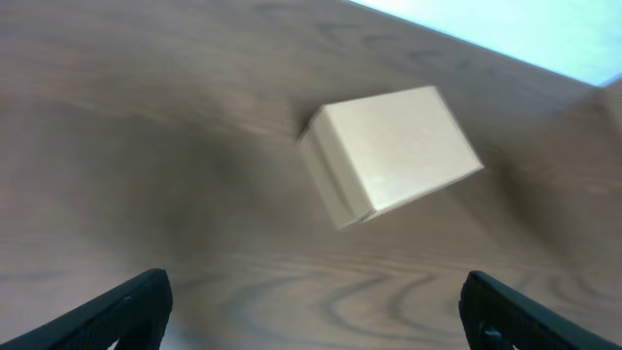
<question>What does the box at column 385, row 149 measure across?</question>
<answer>About 13.6 cm.</answer>
<question>If I'm looking through this camera, how far away is the box at column 385, row 149?</question>
<answer>About 36.9 cm.</answer>
<question>What is the longest dimension of the box at column 385, row 149?</question>
<answer>About 20.7 cm.</answer>
